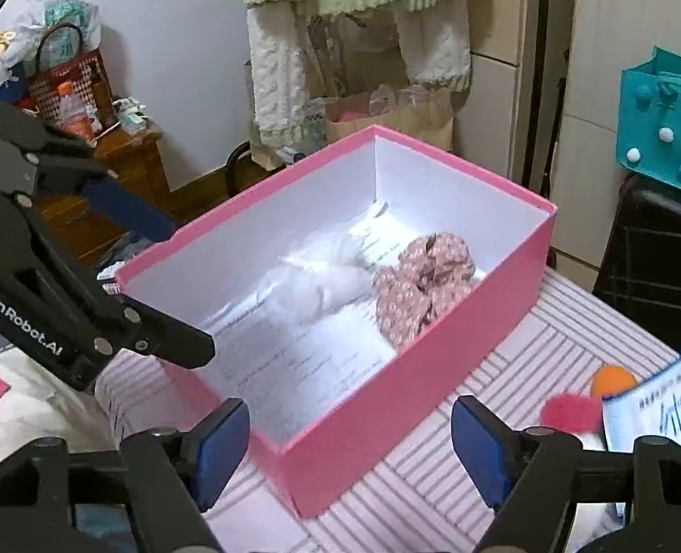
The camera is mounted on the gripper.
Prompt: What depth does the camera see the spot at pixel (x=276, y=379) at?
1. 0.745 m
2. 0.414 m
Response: 2.

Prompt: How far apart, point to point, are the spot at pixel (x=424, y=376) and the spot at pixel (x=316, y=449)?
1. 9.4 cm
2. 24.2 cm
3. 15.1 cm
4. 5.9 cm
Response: 1.

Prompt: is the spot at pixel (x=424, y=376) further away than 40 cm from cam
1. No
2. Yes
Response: 1.

